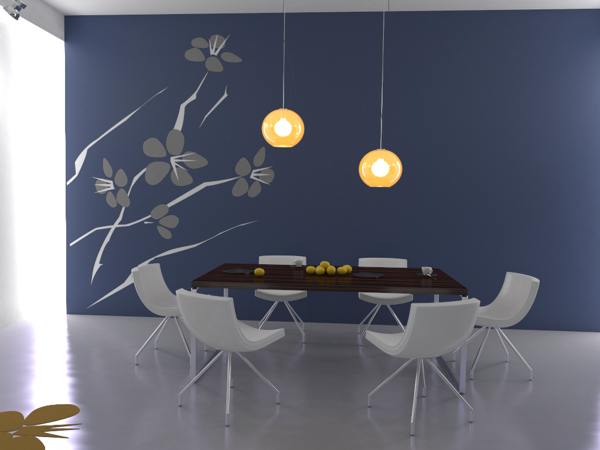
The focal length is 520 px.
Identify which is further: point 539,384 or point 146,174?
point 146,174

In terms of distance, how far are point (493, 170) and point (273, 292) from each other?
2.76m

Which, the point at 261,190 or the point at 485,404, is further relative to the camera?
the point at 261,190

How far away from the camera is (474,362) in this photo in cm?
416

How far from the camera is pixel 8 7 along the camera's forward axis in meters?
4.63

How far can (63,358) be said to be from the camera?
4.52 metres

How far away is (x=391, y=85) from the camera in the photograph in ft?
18.9

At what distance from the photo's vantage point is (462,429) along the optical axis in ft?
10.6

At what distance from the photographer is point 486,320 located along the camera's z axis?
13.5 ft

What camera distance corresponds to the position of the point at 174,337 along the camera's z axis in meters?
5.26

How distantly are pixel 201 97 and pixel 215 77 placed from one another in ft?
0.91

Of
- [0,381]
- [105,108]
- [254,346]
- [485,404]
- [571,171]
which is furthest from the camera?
[105,108]

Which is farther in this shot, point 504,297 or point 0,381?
point 504,297

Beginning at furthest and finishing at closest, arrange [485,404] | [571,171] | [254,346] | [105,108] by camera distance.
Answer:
[105,108] > [571,171] > [485,404] > [254,346]

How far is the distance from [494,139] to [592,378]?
8.71 feet

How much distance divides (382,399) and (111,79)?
4654 millimetres

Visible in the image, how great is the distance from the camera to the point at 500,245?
227 inches

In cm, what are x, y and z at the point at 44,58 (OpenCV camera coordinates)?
(-303, -198, 616)

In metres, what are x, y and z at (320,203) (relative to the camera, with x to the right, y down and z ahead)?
(0.23, -0.24, 5.90)

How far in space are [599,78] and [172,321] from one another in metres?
5.39

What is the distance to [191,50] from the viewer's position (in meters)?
5.93

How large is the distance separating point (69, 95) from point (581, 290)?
6.22 metres

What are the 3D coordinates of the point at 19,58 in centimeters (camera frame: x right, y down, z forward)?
(-307, -182, 568)
